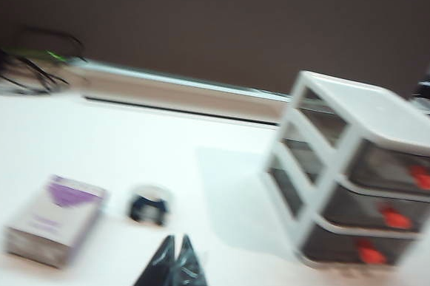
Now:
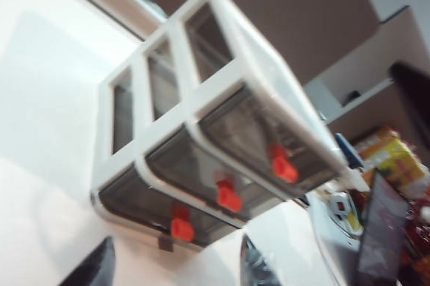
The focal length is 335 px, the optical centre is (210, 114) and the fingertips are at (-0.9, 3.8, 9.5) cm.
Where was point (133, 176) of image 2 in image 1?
[318, 230]
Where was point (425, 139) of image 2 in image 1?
out of view
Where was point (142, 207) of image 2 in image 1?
[334, 250]
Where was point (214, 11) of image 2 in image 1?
[316, 93]
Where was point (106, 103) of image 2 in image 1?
[270, 184]
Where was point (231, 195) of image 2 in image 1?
[397, 216]
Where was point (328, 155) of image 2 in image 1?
out of view
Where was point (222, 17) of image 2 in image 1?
[324, 95]
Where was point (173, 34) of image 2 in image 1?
[295, 119]
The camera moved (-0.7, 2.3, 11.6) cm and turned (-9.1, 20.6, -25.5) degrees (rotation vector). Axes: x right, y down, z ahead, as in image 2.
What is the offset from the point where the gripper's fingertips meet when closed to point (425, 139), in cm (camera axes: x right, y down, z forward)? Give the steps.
In image 1: out of view, so can't triangulate
Depth by eye ≈ 26.1 cm
Right of the camera ≈ 16.6 cm
Down from the camera ≈ 1.9 cm
From the fingertips = (right, down, depth) - fingertips = (16.6, 1.9, 26.1) - (-0.9, 3.8, 9.5) = (17.5, -1.9, 16.6) cm
Would closing now pinch that exact spot? no
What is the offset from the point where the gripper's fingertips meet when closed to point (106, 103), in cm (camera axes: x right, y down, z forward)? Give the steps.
In image 1: (270, 184)
Lens distortion: small
Corrected for the turn = (270, 184) rotated by (9.1, -20.6, 25.5) degrees = (128, 124)
Parallax in x = 128 - 106 = 22 px
Pixels from centre = 128 - 210 = -82 px
Depth = (focal length × move right - pixels from centre × move ahead) / parallax = (335 × (-0.7) - (-82) × 11.6) / 22 = (-234.5 - (-951.2)) / 22 = 716.7 / 22 = 32.6 cm
Right of the camera = (x - centre x) × depth / focal length = (106 - 210) × 32.6 / 335 = -10.1 cm
Down from the camera = (y - centre y) × depth / focal length = (103 - 114) × 32.6 / 335 = -1.1 cm
From the fingertips = (right, down, depth) - fingertips = (-10.1, -1.1, 32.6) - (-0.9, 3.8, 9.5) = (-9.2, -4.9, 23.1) cm
Would closing now pinch that exact spot? no
